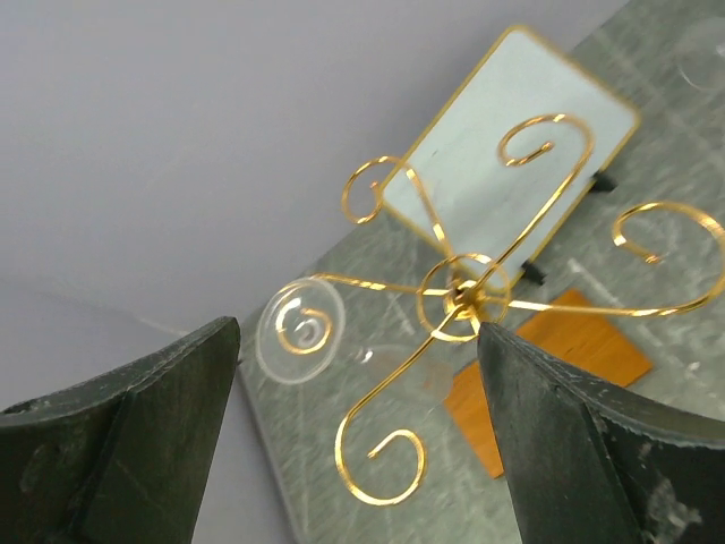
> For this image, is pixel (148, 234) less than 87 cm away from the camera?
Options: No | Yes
Yes
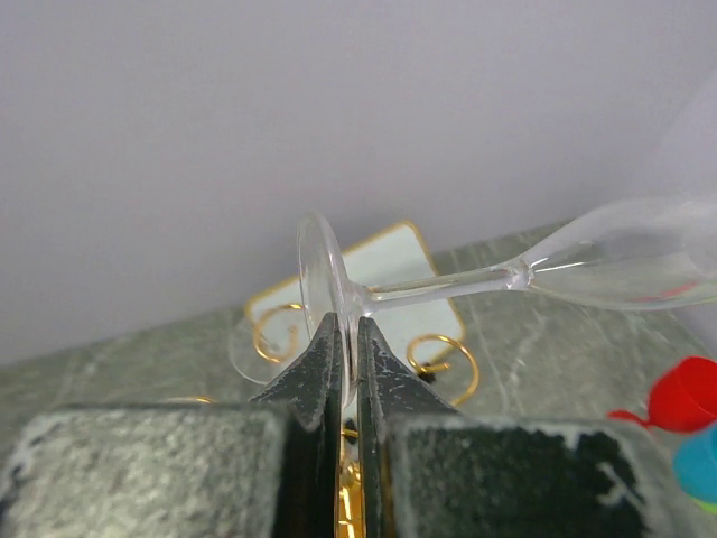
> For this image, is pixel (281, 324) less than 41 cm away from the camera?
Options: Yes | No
No
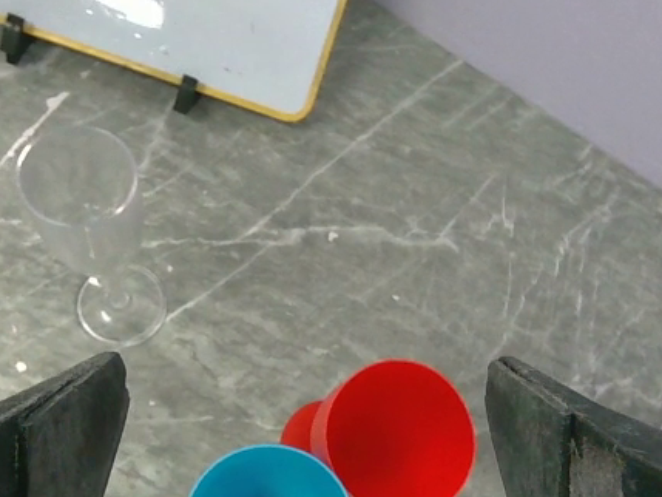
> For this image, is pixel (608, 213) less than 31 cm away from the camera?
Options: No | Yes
No
